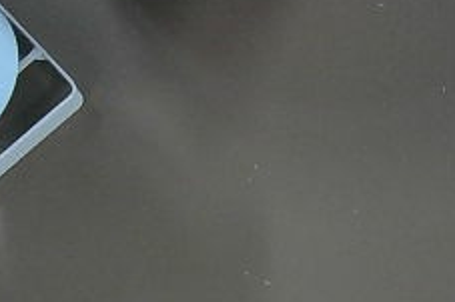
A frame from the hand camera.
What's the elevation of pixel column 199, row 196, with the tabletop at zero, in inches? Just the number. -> 0.0
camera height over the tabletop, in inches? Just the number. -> 15.6
